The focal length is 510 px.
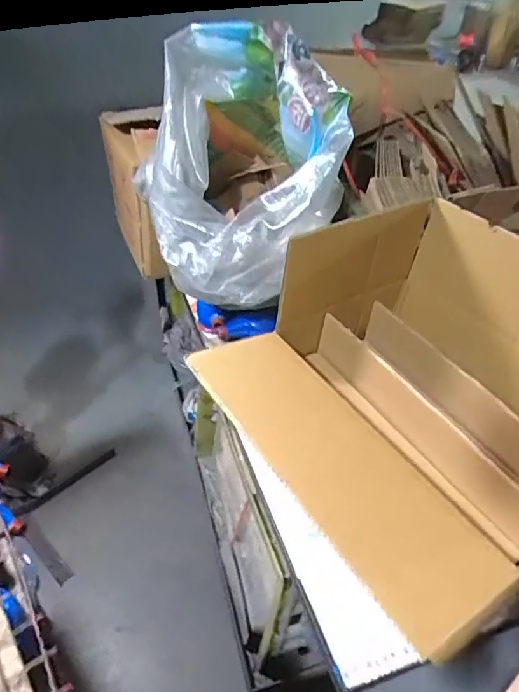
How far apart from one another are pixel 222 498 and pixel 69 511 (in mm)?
446

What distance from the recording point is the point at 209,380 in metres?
0.584

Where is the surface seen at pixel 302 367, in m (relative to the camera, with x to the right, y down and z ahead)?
(0.055, 0.028, 0.644)

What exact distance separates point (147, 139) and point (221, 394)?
0.716 meters

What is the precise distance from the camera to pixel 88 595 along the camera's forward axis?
47.34 inches

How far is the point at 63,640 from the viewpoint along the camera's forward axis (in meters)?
1.126

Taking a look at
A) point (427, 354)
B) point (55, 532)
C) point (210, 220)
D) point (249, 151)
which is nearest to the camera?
point (427, 354)

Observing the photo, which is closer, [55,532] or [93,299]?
[55,532]

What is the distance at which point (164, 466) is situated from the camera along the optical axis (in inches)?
55.74

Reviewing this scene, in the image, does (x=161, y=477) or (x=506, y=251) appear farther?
(x=161, y=477)

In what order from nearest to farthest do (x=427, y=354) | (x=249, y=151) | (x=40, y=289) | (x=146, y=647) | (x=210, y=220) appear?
(x=427, y=354) < (x=210, y=220) < (x=249, y=151) < (x=146, y=647) < (x=40, y=289)

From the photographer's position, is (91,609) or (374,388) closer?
(374,388)

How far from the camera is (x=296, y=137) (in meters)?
0.840

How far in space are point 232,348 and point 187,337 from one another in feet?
3.027

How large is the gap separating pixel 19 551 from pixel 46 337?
4.288 ft

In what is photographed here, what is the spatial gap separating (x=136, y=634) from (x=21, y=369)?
1028 mm

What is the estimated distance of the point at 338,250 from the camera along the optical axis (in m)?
0.674

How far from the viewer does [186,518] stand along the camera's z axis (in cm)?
136.2

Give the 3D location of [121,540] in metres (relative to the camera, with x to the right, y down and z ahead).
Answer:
(-0.356, 0.504, 1.309)

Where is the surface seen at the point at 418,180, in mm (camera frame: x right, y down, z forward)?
(266, -276, 847)

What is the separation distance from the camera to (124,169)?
1.127 metres

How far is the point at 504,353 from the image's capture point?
2.475 ft

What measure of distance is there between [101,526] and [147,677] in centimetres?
37.2
